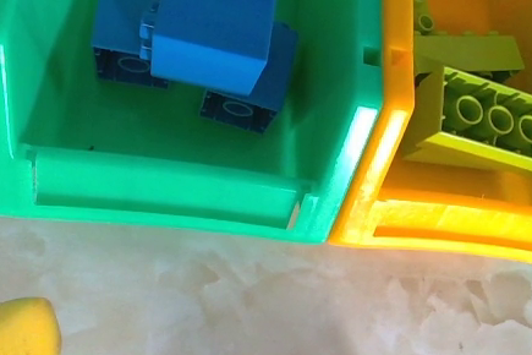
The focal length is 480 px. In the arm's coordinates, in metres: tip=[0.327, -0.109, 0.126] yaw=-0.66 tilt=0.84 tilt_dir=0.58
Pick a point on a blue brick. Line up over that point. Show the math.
Blue brick: pixel (212, 23)
Spot straight below the gripper: (201, 318)
Gap right in the picture ~ -0.014 m (measured in the arm's xy plane; from this camera angle, the point appears right of the landing spot)
Gap up in the picture ~ 0.093 m
Picture right, in the arm's axes = (cos(yaw), sin(yaw)) = (cos(-0.66), sin(-0.66)) = (0.790, -0.613)
Picture up, in the arm's axes = (-sin(yaw), cos(yaw)) = (0.613, 0.790)
Move = gap right * picture right + gap up * picture up = -0.014 * (0.790, -0.613) + 0.093 * (0.613, 0.790) = (0.046, 0.082) m
Target = tip + move = (0.327, -0.109) + (0.046, 0.082) = (0.373, -0.027) m
Length of the move = sqrt(0.046**2 + 0.082**2) = 0.094 m
Already lined up (within 0.02 m)? 0.094 >= 0.02, so no
